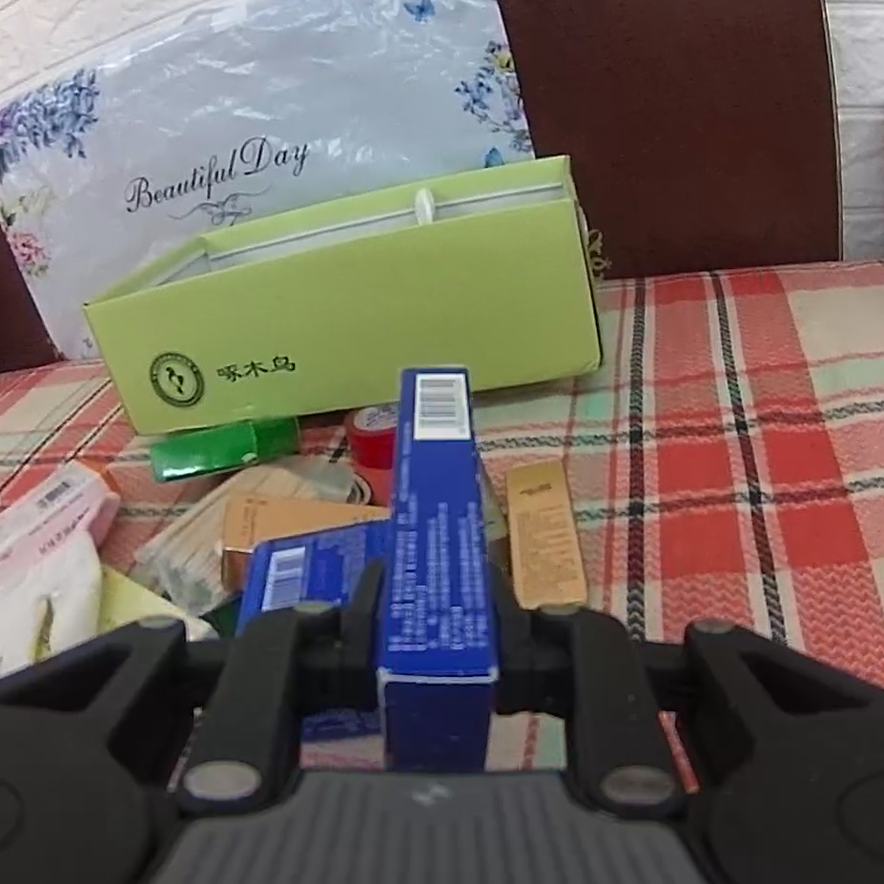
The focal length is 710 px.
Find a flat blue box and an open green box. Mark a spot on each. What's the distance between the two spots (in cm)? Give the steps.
Flat blue box: at (435, 513), depth ≈ 12.7 cm
Open green box: at (353, 321), depth ≈ 35.2 cm
Gap in the image plane ≈ 7.2 cm
Depth gap = 35.2 - 12.7 = 22.5 cm
Straight-line distance = sqrt(gap in the image plane^2 + depth gap^2) = sqrt(7.2^2 + 22.5^2) = 23.6 cm
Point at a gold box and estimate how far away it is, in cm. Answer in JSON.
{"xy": [547, 521], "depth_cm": 25.2}
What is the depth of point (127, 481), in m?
0.400
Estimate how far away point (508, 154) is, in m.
0.456
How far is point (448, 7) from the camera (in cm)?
41.0
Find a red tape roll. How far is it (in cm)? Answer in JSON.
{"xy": [376, 435], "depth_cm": 35.1}
